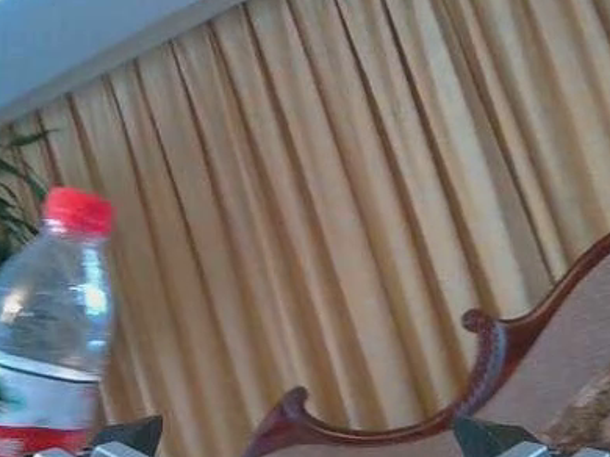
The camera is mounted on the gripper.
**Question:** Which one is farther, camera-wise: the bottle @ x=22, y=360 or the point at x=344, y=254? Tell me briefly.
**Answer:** The point at x=344, y=254, I'd say.

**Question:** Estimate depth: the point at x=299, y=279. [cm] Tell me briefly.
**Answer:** 237cm or so.

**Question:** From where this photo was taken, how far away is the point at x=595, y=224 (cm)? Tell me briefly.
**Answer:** Looks like 211cm.

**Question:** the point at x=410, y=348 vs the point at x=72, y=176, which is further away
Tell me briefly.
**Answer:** The point at x=72, y=176 is more distant.

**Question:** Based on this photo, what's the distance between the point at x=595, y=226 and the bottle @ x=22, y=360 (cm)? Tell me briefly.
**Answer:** Approximately 214cm.

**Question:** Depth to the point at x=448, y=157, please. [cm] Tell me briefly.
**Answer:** Somewhere near 219cm.

